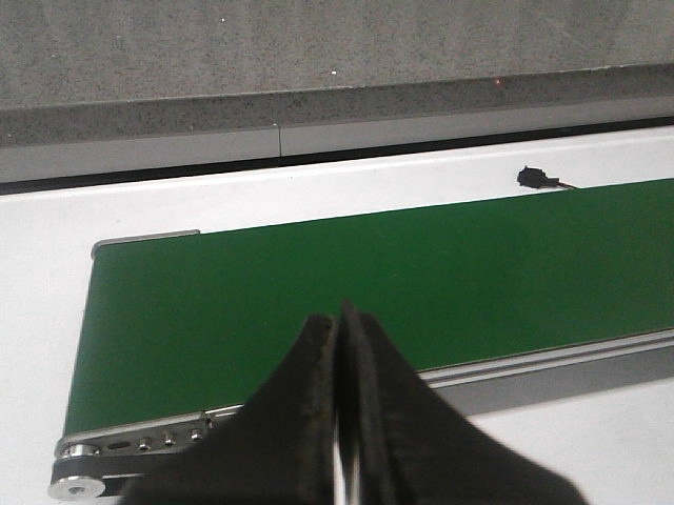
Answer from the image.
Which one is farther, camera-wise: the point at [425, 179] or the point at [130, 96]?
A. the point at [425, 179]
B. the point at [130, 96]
A
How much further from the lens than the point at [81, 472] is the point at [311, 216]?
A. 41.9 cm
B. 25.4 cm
B
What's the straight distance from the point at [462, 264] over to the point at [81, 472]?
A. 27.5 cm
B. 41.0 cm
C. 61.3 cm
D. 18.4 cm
A
